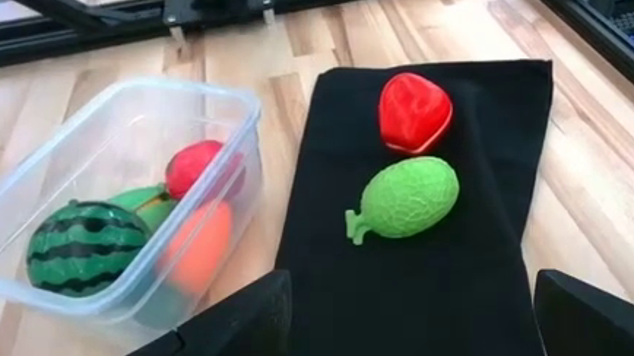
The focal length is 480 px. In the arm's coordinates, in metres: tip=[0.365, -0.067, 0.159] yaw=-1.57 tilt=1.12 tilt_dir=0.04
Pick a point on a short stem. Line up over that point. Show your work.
Short stem: at (360, 226)
Where the gripper would land: below the image
Error right in the image ≈ -0.034 m
Error up in the image ≈ 0.147 m
Image right, in the arm's axes = (cos(yaw), sin(yaw)) = (cos(-1.57), sin(-1.57)) = (0.001, -1.000)
Image up, in the arm's axes = (-sin(yaw), cos(yaw)) = (1.000, 0.001)
Move = error right × image right + error up × image up = -0.034 × (0.001, -1.000) + 0.147 × (1.000, 0.001) = (0.147, 0.034) m
Target = tip + move = (0.365, -0.067) + (0.147, 0.034) = (0.512, -0.033) m
Distance to move = √(0.147² + 0.034²) = 0.151 m
Lined up before the move (within 0.02 m)? 0.151 ≥ 0.02, so no
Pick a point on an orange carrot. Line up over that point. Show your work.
Orange carrot: at (205, 247)
Where the gripper would land: below the image
Error right in the image ≈ -0.126 m
Error up in the image ≈ 0.118 m
Image right, in the arm's axes = (cos(yaw), sin(yaw)) = (cos(-1.57), sin(-1.57)) = (0.001, -1.000)
Image up, in the arm's axes = (-sin(yaw), cos(yaw)) = (1.000, 0.001)
Move = error right × image right + error up × image up = -0.126 × (0.001, -1.000) + 0.118 × (1.000, 0.001) = (0.118, 0.126) m
Target = tip + move = (0.365, -0.067) + (0.118, 0.126) = (0.483, 0.059) m
Distance to move = √(0.118² + 0.126²) = 0.173 m
Lined up before the move (within 0.02 m)? 0.173 ≥ 0.02, so no
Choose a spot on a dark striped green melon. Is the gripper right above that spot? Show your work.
Dark striped green melon: at (86, 245)
Where the gripper would land: below the image
Error right in the image ≈ -0.168 m
Error up in the image ≈ 0.090 m
Image right, in the arm's axes = (cos(yaw), sin(yaw)) = (cos(-1.57), sin(-1.57)) = (0.001, -1.000)
Image up, in the arm's axes = (-sin(yaw), cos(yaw)) = (1.000, 0.001)
Move = error right × image right + error up × image up = -0.168 × (0.001, -1.000) + 0.090 × (1.000, 0.001) = (0.090, 0.168) m
Target = tip + move = (0.365, -0.067) + (0.090, 0.168) = (0.455, 0.101) m
Distance to move = √(0.090² + 0.168²) = 0.191 m
Lined up (within 0.02 m)? 0.191 ≥ 0.02, so no
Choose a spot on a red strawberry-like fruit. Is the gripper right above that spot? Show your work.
Red strawberry-like fruit: at (414, 108)
Where the gripper would land: below the image
Error right in the image ≈ 0.006 m
Error up in the image ≈ 0.240 m
Image right, in the arm's axes = (cos(yaw), sin(yaw)) = (cos(-1.57), sin(-1.57)) = (0.001, -1.000)
Image up, in the arm's axes = (-sin(yaw), cos(yaw)) = (1.000, 0.001)
Move = error right × image right + error up × image up = 0.006 × (0.001, -1.000) + 0.240 × (1.000, 0.001) = (0.240, -0.006) m
Target = tip + move = (0.365, -0.067) + (0.240, -0.006) = (0.605, -0.073) m
Distance to move = √(0.240² + (-0.006)²) = 0.240 m
Lined up (within 0.02 m)? 0.240 ≥ 0.02, so no
